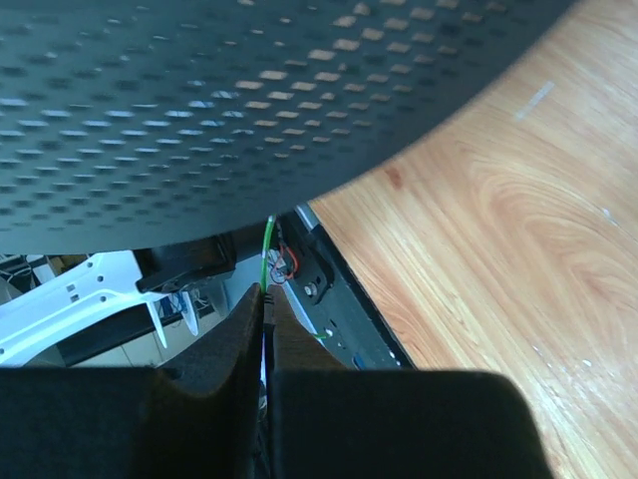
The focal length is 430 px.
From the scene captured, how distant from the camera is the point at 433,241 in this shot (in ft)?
0.898

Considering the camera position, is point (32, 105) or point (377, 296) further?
point (377, 296)

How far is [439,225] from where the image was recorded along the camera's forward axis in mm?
264

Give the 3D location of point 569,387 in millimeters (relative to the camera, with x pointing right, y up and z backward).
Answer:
(126, -75, -225)

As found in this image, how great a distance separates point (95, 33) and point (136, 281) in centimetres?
34.0

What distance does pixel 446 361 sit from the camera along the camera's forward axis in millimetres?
306

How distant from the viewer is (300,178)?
0.320 ft

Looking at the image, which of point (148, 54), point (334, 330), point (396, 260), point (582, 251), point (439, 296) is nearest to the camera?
point (148, 54)

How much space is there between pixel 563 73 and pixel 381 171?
0.132m

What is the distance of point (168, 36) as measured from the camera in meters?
0.066

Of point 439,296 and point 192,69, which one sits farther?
point 439,296

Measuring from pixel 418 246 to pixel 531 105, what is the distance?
0.392ft

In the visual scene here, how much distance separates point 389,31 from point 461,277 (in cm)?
21.0

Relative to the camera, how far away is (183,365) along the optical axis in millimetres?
75

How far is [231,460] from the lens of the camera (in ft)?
0.196

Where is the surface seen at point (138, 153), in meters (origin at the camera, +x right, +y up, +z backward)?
(-0.035, 0.016, -0.079)

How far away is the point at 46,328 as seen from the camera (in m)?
0.370

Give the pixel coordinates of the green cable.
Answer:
[267,244]
